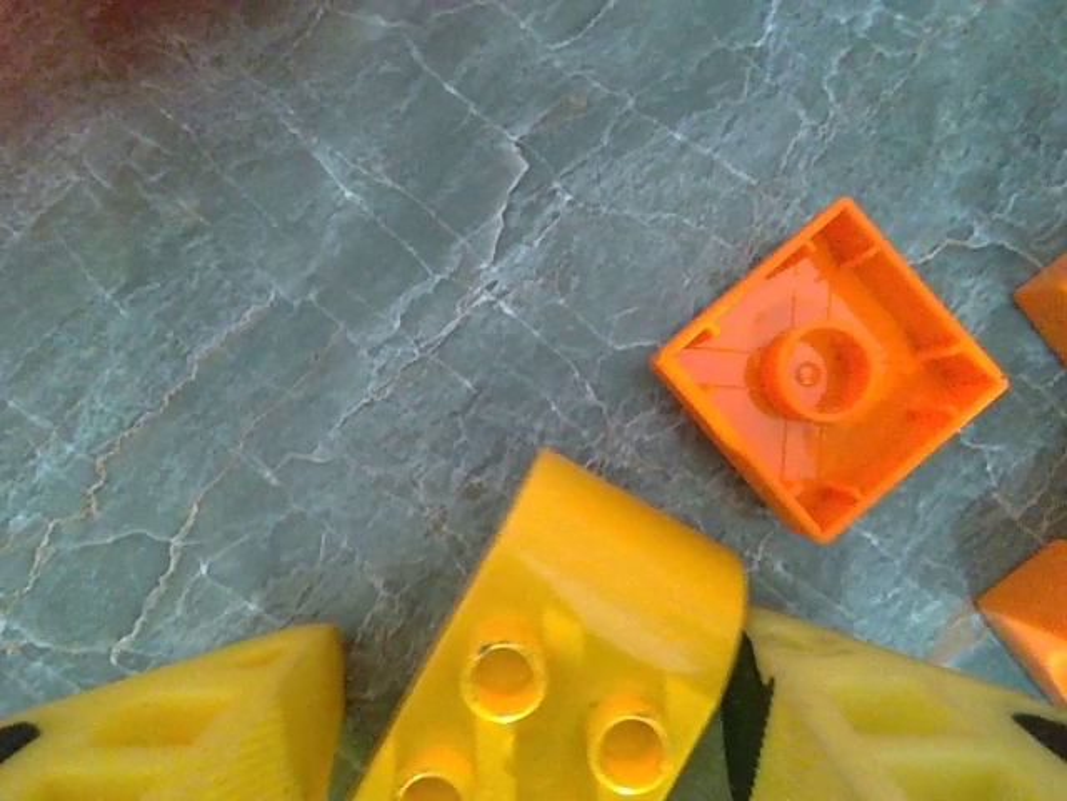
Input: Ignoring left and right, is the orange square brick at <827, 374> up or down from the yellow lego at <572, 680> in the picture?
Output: up
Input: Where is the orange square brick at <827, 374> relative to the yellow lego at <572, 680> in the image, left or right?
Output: right
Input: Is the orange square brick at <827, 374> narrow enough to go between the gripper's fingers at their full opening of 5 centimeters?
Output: Yes.
